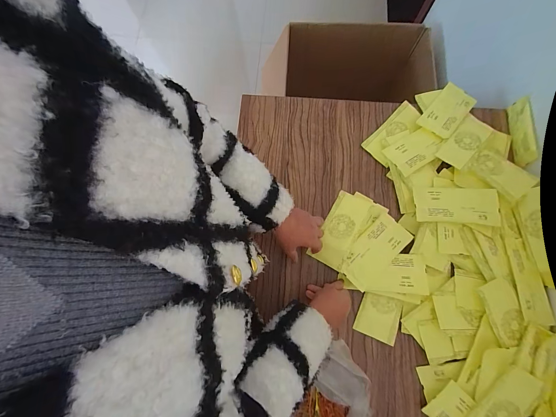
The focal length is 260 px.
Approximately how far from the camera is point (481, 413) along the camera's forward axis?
1.604 feet

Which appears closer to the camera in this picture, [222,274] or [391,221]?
[222,274]

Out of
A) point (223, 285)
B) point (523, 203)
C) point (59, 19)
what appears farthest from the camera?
point (523, 203)

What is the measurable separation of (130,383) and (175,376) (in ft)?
0.112

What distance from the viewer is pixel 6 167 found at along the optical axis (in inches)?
4.57

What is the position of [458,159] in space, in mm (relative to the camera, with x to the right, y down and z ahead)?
(430, -116, 619)

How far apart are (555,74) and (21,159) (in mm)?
1549

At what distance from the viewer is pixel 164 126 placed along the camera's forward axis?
200mm

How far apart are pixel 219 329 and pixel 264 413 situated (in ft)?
0.433

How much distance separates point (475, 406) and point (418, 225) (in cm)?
35.6

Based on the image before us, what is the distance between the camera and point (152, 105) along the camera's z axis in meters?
0.184

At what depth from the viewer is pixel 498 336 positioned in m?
0.512

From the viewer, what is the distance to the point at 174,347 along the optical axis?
0.185 meters

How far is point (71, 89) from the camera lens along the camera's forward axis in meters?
0.138

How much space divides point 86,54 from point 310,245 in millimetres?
460

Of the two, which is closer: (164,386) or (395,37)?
(164,386)

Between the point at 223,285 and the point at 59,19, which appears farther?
the point at 223,285

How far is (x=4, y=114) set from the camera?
11.7 cm

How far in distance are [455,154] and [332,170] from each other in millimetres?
291

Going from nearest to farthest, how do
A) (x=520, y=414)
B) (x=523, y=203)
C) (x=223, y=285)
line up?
(x=223, y=285), (x=520, y=414), (x=523, y=203)

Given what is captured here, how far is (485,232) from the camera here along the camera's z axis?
1.858ft

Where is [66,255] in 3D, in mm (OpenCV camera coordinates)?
(-122, 27, 150)

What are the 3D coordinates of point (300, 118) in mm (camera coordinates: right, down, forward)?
(60, -240, 690)
